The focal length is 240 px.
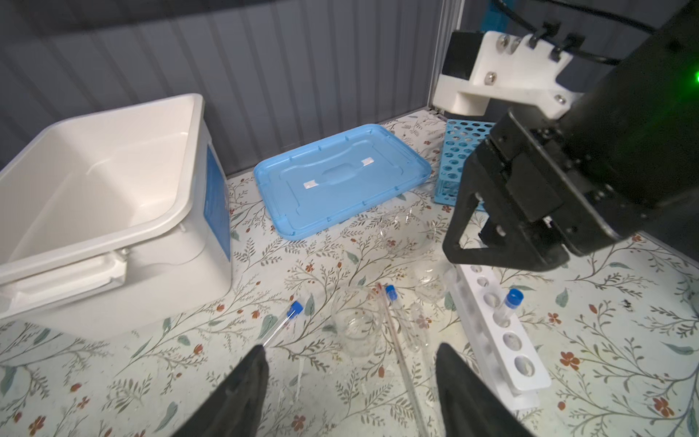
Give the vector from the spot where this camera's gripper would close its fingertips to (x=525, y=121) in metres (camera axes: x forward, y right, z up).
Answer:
(0.017, 0.080, 0.092)

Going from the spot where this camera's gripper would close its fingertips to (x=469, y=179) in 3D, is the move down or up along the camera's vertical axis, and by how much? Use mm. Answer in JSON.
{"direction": "up", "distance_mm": 73}

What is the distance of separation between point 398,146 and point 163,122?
46.9cm

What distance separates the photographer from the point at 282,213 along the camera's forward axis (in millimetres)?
462

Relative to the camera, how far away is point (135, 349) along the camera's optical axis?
326 millimetres

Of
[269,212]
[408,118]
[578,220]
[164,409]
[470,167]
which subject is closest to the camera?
[578,220]

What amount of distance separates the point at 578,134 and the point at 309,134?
59.4cm

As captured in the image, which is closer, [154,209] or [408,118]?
[154,209]

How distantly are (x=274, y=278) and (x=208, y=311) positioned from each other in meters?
0.099

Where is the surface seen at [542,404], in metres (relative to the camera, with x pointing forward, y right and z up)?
(0.257, 0.202, -0.183)

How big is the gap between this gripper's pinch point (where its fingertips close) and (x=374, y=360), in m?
0.232

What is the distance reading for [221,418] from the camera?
0.206 feet

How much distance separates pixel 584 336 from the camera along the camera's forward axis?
0.971 ft

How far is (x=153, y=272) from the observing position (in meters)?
0.274

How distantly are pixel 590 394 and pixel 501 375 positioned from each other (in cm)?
9.1

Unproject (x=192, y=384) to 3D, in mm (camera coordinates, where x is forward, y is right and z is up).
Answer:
(294, -189, -186)

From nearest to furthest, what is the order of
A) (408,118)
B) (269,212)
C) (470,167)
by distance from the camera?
(470,167) < (269,212) < (408,118)

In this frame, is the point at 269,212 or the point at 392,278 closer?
the point at 392,278

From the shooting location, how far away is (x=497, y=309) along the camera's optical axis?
0.275 m

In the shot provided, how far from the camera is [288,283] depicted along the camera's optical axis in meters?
0.375

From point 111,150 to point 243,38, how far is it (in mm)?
303

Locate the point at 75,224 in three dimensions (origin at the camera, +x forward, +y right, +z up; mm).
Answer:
(365, -409, -9)

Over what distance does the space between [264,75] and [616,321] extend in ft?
2.235

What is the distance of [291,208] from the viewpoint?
0.471m

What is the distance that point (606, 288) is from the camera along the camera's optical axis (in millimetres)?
331

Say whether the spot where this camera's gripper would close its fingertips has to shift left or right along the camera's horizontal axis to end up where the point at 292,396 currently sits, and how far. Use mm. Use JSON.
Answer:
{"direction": "left", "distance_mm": 65}
